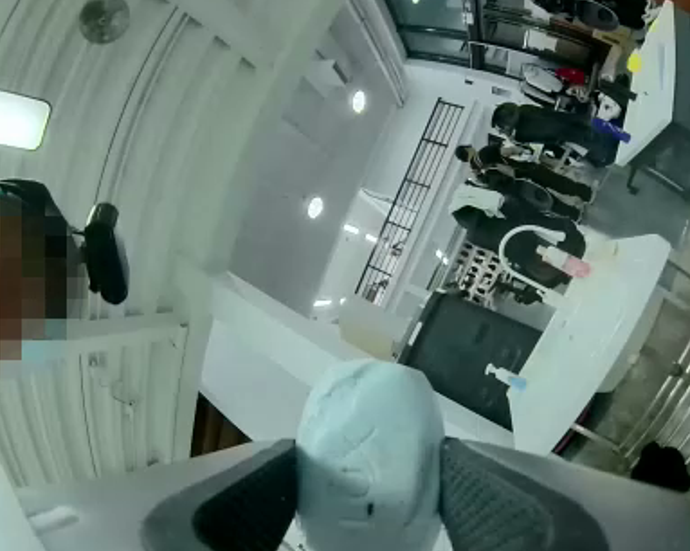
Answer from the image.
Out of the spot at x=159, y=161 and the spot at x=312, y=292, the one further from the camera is the spot at x=312, y=292.
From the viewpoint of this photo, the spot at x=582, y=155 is 1.35 m away.
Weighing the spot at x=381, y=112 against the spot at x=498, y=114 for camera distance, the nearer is the spot at x=498, y=114.
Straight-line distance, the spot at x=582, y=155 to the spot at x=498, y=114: 0.63 m.
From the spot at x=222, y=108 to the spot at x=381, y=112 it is 6.15 m.
